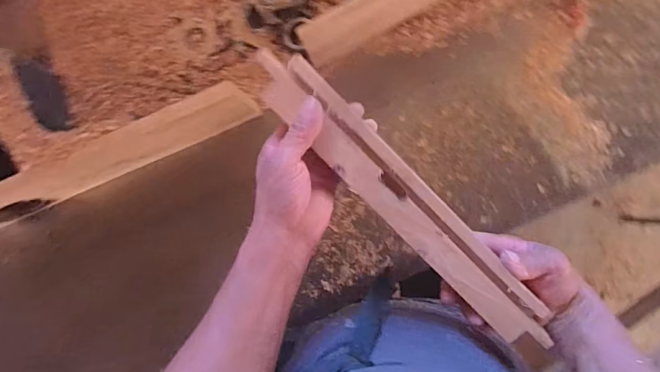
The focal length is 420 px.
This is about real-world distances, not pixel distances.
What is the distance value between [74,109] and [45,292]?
305 millimetres

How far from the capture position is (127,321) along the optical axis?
2.269ft

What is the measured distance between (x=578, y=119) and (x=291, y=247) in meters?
0.46

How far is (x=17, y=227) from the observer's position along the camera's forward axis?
27.32 inches

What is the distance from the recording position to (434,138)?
0.60 m

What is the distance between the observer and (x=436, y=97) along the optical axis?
609 mm

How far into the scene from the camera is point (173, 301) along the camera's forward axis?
710 millimetres

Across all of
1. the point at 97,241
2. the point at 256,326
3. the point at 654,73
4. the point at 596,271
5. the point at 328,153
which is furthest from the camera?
the point at 596,271

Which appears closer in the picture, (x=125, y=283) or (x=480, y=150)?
(x=480, y=150)

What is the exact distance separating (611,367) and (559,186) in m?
0.26

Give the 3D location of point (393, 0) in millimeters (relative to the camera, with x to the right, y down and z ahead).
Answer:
(88, -259, 589)

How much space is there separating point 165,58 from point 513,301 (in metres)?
0.58

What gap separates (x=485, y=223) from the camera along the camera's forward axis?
1.950 ft

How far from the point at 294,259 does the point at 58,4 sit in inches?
25.19

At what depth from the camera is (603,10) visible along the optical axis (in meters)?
0.58

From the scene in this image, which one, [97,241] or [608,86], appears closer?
[608,86]

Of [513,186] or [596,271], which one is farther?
[596,271]

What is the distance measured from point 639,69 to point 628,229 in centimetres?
96.6

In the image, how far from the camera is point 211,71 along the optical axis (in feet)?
2.12

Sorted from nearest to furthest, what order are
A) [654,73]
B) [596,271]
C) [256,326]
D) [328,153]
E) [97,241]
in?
[256,326] < [328,153] < [654,73] < [97,241] < [596,271]

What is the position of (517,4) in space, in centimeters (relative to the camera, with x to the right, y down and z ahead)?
(26.3, -25.4, 59.0)

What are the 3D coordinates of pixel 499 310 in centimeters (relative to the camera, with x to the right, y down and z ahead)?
(16.6, 12.2, 41.3)

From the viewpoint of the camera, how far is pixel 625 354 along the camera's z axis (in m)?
0.40
